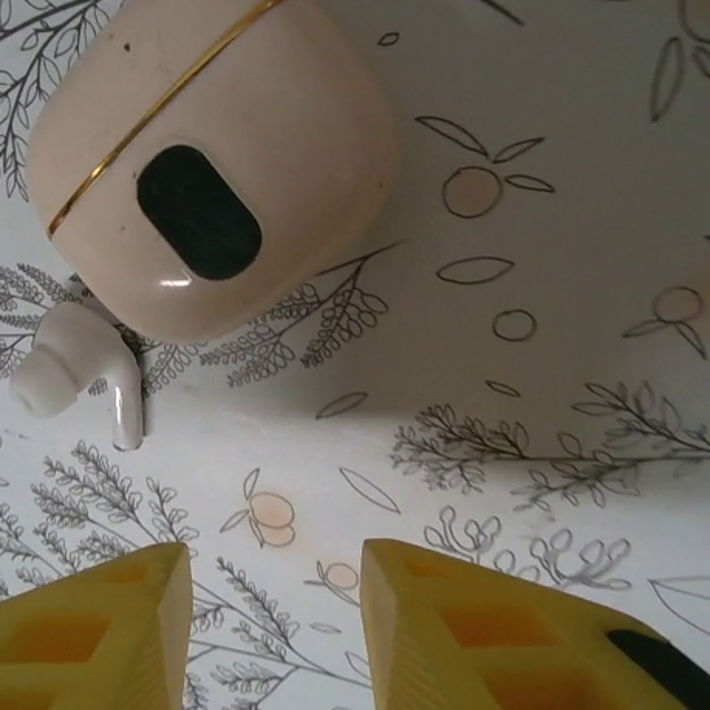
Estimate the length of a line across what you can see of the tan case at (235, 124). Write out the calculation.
Actual size ≈ 5.1 cm
Opposite edges: (71, 264), (342, 34)
Apparent size = sqrt((342 - 71)^2 + (264 - 34)^2) = 355 px
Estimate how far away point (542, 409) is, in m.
0.101
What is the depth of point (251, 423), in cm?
11.8
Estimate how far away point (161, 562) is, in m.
0.082
